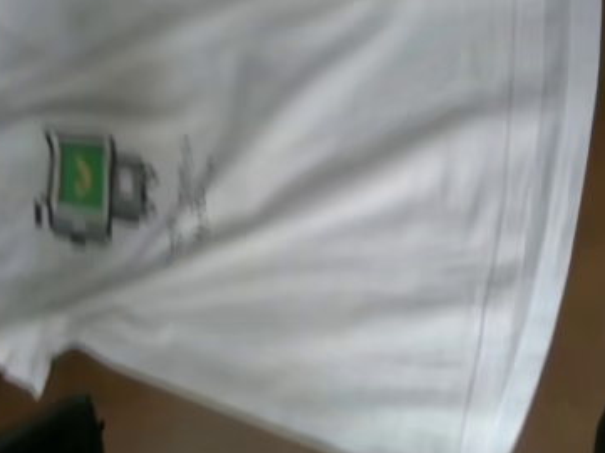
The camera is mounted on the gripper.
(1) How far past the fingertips, in the pointing direction, is the white garment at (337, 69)? (Unit: cm)
Solution: 36.0
(2) Looking at the image, how far left or right of the fingertips is the white garment? (Unit: cm) Use signs: + is right.
Solution: -1.1
